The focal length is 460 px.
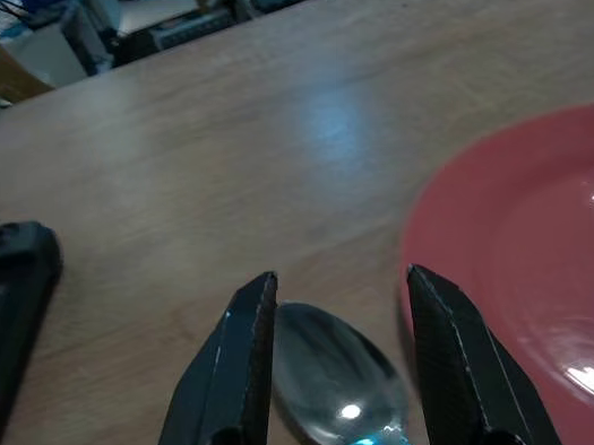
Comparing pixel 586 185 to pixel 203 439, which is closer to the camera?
pixel 203 439

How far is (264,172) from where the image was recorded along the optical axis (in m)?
0.31

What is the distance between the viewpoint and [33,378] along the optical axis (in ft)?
0.76

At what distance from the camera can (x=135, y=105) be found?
0.47 metres

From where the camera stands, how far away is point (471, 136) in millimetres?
284

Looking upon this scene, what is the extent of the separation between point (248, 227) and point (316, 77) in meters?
0.19

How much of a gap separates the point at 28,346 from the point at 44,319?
18 millimetres

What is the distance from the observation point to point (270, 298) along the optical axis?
9.8cm

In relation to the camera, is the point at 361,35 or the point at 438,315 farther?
the point at 361,35

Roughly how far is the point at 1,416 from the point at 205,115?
269mm

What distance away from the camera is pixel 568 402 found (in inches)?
5.82

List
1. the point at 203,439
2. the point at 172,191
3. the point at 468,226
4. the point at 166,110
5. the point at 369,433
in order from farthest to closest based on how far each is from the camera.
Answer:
the point at 166,110 → the point at 172,191 → the point at 468,226 → the point at 369,433 → the point at 203,439

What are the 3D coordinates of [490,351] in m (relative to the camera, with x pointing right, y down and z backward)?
(0.032, 0.021, -0.077)

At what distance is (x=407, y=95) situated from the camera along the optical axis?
0.34m

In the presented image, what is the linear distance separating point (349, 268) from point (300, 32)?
1.161ft

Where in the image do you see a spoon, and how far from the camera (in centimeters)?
(339, 390), 16.6 centimeters

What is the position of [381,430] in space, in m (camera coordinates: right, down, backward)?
(0.029, 0.071, -0.157)

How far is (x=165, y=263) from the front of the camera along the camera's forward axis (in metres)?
0.27
